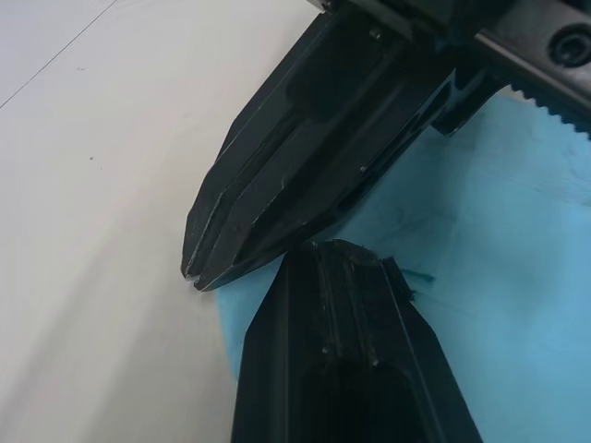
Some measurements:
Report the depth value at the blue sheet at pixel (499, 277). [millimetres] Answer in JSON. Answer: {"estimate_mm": 88}
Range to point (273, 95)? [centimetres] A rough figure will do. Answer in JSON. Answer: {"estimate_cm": 8}
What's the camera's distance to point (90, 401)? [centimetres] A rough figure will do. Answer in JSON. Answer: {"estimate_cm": 9}
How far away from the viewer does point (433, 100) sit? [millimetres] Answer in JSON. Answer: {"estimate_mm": 69}
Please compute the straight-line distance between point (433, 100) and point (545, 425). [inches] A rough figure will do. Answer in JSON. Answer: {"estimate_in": 3}
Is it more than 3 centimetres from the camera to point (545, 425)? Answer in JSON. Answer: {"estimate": true}
